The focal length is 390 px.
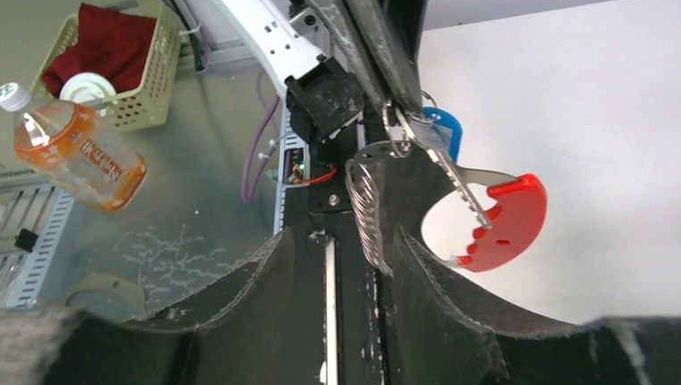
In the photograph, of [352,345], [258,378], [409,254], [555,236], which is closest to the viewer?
[258,378]

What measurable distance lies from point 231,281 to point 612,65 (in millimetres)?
664

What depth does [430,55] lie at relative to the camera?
638 millimetres

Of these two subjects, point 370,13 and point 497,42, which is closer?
point 370,13

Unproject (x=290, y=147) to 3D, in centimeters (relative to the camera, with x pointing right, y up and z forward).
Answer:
(-7.4, 6.8, 57.8)

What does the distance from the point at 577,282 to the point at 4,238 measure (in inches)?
30.39

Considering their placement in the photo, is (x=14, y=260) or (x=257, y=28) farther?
(x=14, y=260)

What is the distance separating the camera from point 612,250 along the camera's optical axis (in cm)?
42.1

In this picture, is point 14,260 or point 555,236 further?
point 14,260

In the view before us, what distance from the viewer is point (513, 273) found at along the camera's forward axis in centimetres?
42.8

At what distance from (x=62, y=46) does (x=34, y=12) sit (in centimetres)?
24.7

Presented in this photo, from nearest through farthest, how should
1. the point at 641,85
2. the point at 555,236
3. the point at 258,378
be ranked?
the point at 258,378
the point at 555,236
the point at 641,85

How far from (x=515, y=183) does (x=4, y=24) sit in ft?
3.88

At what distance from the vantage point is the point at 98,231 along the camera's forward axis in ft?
1.83

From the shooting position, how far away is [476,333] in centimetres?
5.8

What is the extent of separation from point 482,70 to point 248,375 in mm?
617

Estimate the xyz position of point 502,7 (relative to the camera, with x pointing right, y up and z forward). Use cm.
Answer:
(29.5, 33.7, 69.2)

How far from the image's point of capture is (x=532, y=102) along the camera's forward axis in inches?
21.55

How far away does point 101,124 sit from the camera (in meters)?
0.51

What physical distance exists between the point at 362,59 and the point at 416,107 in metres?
0.03

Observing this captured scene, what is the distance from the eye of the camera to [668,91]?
1.690 feet

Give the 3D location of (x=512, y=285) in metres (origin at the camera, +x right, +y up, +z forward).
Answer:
(0.191, -0.104, 0.421)

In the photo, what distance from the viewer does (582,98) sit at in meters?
0.54
